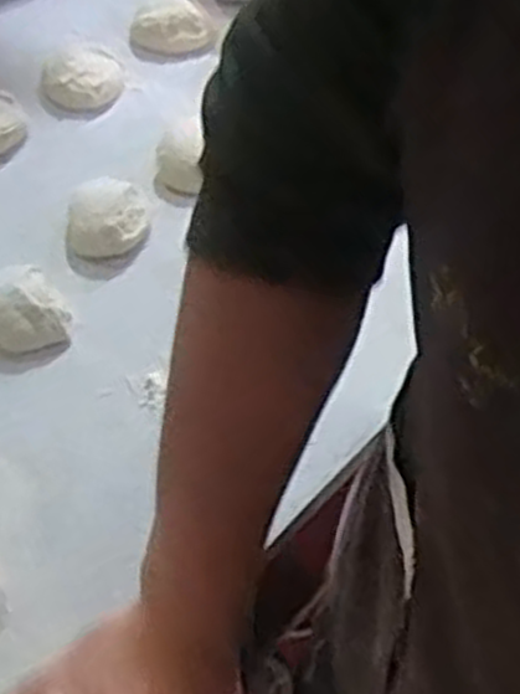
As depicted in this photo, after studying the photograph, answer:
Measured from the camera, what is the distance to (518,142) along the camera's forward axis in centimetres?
23.7

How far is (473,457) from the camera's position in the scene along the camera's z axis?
296mm

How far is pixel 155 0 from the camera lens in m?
1.04

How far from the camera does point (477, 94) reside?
0.815 feet

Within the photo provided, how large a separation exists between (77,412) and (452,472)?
0.44 m

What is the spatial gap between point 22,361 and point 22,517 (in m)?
0.13

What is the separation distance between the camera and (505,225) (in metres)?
0.24

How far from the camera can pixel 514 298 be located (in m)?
0.24

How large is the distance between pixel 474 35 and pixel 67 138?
0.69 meters

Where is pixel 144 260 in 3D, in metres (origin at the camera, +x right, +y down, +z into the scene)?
(-0.096, -0.072, 0.800)

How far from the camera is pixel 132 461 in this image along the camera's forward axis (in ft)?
2.24

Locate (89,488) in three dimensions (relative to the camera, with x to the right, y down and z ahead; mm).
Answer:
(-118, 97, 670)

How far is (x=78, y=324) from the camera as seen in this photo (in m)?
0.75

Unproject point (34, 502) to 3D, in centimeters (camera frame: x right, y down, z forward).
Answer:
(-15.5, 10.5, 66.2)

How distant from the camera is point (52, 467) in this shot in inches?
26.73

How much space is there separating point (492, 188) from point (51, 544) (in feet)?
1.56
